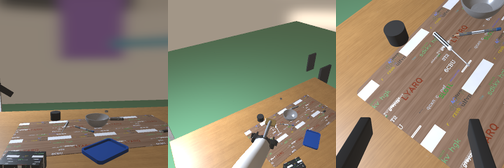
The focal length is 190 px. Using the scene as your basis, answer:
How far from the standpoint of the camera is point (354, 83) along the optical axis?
1.384 feet

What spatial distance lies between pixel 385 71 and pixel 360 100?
7.9cm

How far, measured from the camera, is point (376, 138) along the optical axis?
1.157ft

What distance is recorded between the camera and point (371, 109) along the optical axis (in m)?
0.383

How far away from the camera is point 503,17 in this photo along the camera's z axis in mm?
427

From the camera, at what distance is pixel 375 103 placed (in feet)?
1.263

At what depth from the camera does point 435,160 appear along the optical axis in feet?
1.024

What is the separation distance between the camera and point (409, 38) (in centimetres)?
45.1

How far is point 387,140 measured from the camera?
347 mm

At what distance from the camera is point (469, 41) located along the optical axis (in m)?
0.413

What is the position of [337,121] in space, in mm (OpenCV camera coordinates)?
(-160, 72, 386)

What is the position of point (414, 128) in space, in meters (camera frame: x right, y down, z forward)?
(-0.009, 0.080, 0.345)

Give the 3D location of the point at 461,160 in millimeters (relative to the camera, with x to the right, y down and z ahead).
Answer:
(67, 125, 302)
